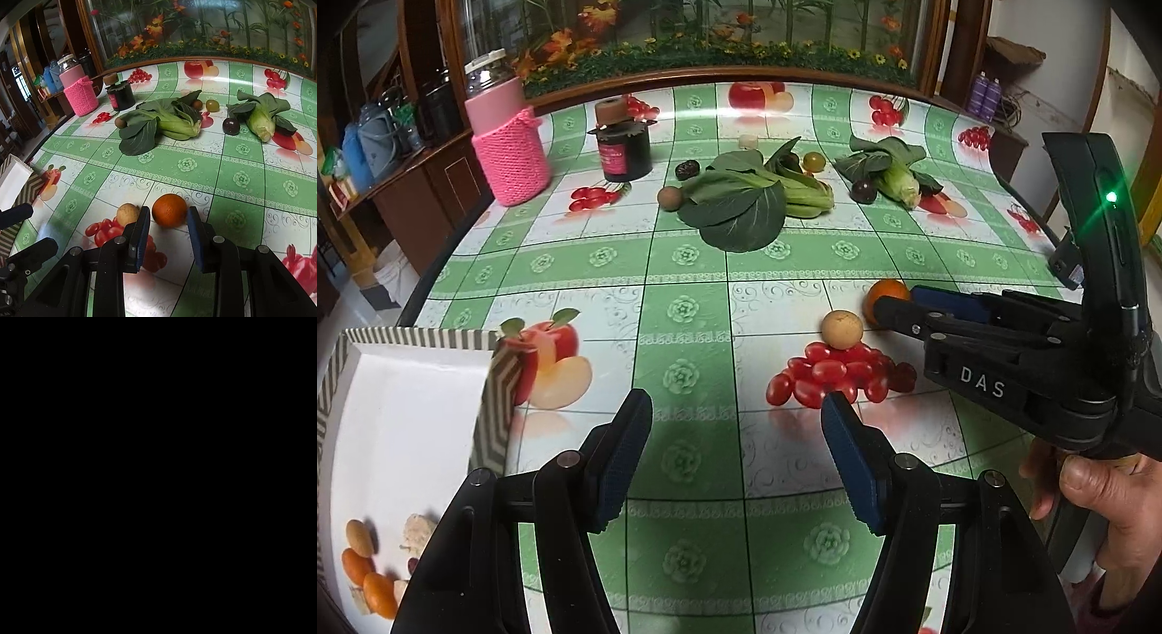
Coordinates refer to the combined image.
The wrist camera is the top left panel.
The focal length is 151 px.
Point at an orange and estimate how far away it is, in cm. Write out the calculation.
Pixel: (169, 210)
Endpoints: (169, 193), (169, 228)
Apparent size = 228 − 193 = 35 px
Actual size ≈ 3.0 cm
Depth = focal length × actual size / apparent size = 151 × 3.0 / 35 = 12.9 cm
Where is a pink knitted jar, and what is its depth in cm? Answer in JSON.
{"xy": [80, 94], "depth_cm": 30.9}
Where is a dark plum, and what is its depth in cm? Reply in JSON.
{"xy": [230, 126], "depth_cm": 19.5}
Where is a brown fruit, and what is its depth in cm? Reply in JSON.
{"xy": [119, 122], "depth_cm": 25.1}
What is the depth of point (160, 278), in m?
0.107
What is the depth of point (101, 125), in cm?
29.5
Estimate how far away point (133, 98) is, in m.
0.318
